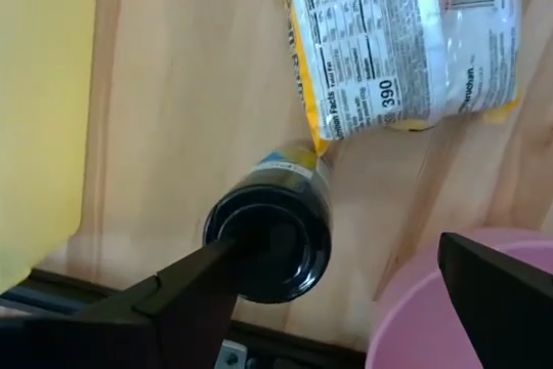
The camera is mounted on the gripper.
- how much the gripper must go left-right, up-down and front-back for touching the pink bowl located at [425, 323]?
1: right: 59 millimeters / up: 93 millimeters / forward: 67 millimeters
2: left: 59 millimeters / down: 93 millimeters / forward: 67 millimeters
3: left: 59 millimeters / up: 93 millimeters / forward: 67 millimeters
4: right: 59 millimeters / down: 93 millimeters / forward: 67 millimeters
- 4
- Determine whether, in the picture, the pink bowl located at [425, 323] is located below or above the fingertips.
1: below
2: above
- 1
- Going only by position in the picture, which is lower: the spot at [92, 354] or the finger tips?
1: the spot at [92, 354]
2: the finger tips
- 1
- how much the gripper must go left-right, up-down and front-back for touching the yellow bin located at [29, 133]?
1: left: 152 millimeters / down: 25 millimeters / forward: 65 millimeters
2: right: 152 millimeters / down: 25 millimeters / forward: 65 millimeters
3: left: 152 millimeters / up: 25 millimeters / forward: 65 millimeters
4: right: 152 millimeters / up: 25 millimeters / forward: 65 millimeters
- 3
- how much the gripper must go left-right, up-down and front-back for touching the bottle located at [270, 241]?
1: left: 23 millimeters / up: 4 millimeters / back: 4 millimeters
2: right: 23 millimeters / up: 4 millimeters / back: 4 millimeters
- 1
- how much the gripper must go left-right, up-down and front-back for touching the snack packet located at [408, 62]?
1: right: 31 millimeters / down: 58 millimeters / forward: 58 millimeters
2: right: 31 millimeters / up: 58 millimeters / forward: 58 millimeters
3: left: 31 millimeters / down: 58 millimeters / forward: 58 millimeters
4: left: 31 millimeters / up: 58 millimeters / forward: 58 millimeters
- 2
